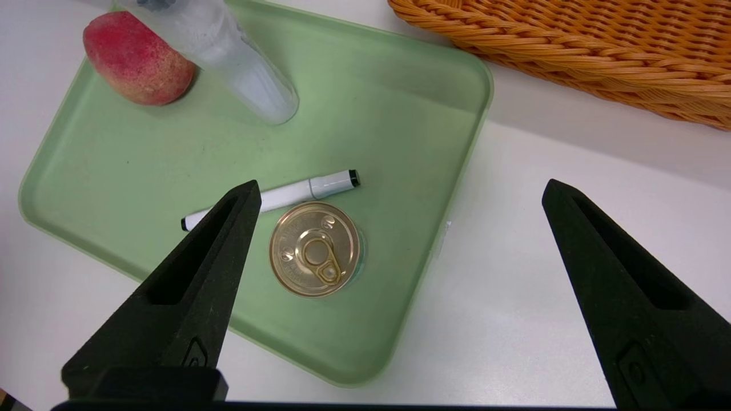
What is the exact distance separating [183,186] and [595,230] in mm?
323

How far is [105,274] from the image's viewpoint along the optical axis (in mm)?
329

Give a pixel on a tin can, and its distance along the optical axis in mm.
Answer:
(314, 249), 259 mm

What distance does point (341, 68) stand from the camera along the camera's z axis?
12.57 inches

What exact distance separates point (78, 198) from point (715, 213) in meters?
0.517

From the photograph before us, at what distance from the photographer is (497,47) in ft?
0.693

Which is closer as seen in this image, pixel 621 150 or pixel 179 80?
pixel 621 150

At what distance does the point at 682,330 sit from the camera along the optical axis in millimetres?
66

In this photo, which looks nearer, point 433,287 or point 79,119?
point 433,287

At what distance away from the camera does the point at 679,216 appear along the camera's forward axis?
25.1cm

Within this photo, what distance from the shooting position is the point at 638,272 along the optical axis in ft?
0.269

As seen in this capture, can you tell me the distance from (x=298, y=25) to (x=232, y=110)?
0.098 metres

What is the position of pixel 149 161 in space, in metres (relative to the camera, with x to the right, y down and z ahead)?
(-0.202, -0.043, 0.339)

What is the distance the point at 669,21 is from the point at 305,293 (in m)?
0.322

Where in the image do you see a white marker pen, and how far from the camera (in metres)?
[274, 198], 0.293 metres

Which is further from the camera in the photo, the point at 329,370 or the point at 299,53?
the point at 299,53

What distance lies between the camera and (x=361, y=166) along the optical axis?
0.981 ft

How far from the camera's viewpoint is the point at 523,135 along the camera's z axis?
0.922ft

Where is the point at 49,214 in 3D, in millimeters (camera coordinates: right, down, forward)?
(-305, 6, 350)
